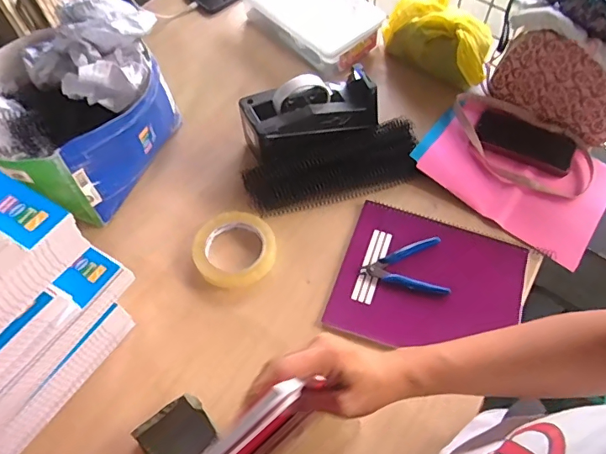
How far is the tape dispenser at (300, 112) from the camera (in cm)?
69.8
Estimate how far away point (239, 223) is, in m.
0.620
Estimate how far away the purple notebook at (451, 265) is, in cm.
63.3
